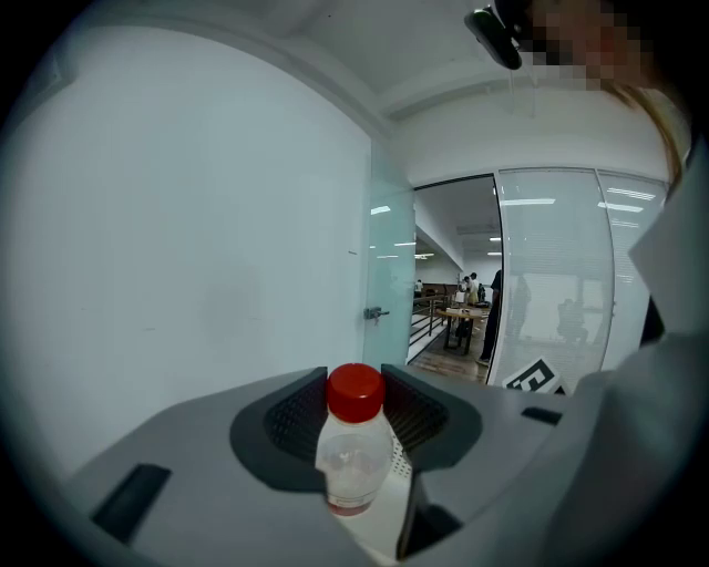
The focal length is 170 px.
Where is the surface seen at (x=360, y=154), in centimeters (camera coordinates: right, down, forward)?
(5.1, -101.3, 109.5)

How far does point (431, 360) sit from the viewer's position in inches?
98.90

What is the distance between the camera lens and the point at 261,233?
0.656 m

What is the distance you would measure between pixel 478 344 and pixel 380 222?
11.555ft

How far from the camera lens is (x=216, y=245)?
0.521m

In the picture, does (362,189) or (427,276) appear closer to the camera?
(362,189)

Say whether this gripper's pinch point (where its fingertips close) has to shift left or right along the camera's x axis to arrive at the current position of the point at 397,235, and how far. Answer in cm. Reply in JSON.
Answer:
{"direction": "right", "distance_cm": 37.2}

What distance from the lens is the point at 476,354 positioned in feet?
8.445

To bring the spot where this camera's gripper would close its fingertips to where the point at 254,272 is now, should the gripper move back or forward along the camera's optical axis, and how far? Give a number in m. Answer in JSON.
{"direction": "forward", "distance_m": 0.535}

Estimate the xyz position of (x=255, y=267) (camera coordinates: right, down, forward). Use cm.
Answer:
(-41.7, -7.8, 64.8)

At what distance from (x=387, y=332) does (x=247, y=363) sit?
1.007 meters

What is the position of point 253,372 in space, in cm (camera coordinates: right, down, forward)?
(-45.7, 39.5, 64.3)

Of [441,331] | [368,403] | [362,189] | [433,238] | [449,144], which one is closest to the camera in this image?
[368,403]

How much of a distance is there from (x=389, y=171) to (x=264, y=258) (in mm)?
1305

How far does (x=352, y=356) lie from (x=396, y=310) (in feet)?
1.767

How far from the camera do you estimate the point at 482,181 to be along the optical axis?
4.492 feet

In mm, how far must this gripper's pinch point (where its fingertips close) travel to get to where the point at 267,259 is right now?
715

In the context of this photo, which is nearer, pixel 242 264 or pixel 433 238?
pixel 242 264

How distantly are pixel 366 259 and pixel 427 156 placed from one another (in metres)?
1.532

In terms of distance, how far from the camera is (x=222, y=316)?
0.551m

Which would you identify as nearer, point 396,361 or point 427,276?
point 396,361

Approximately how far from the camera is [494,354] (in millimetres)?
1158

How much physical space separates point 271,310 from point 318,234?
0.468 meters

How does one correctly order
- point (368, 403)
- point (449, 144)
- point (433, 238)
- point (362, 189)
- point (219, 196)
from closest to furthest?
point (368, 403) < point (219, 196) < point (362, 189) < point (449, 144) < point (433, 238)

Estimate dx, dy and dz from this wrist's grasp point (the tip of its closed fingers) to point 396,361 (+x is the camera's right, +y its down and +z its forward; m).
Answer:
(0.393, 0.672, 1.387)

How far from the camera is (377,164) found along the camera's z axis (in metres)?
1.167

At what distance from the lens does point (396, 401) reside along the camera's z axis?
3.04 inches
